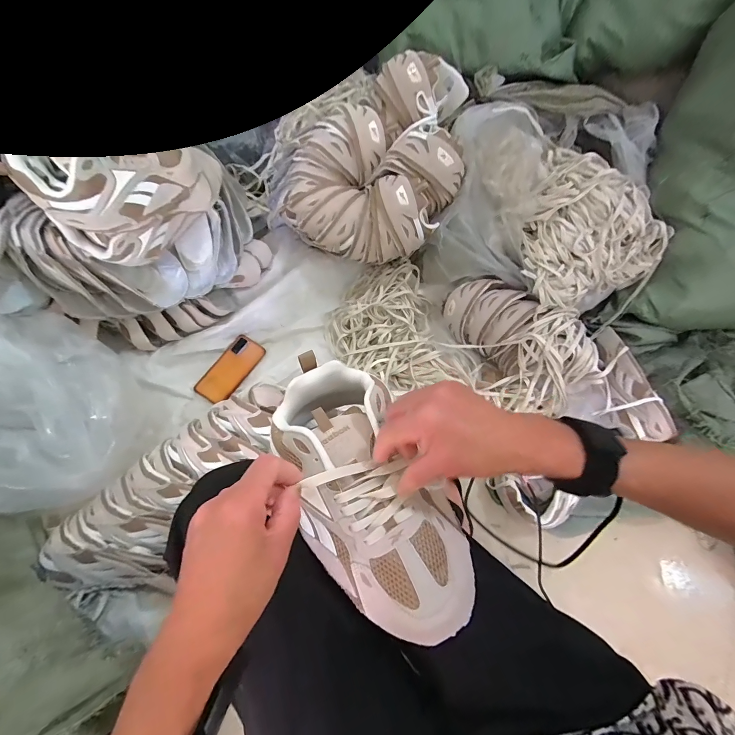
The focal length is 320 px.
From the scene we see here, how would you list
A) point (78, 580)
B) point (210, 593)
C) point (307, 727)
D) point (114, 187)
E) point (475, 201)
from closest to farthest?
point (210, 593), point (307, 727), point (114, 187), point (78, 580), point (475, 201)

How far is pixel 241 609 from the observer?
17.8 centimetres

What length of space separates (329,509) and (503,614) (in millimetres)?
217

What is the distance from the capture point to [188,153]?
1.755 ft

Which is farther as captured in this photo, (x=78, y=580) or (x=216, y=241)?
(x=216, y=241)

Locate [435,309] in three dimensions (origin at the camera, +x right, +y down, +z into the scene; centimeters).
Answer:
(16.4, -14.0, 78.3)

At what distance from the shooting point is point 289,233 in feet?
2.761

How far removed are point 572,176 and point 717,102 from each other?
0.276m

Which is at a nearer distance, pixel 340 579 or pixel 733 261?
pixel 340 579

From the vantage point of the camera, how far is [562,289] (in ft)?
2.022

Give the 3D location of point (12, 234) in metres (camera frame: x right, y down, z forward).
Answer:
(-0.611, -0.229, 0.556)

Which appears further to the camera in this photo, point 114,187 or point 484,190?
point 484,190

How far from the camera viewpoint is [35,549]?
1.678 feet

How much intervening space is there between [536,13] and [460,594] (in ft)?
3.451

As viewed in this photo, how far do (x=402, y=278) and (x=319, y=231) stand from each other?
0.215 meters

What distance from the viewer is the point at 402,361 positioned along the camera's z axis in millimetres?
717

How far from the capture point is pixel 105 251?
52.9 centimetres

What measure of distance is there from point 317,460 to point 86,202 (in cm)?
47.6

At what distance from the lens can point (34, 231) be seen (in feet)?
1.823

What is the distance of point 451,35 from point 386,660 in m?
1.158

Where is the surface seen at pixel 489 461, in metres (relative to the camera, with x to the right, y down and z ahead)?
(0.083, 0.064, 0.219)

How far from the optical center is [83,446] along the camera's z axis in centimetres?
47.9

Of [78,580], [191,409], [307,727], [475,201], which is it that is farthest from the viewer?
[191,409]
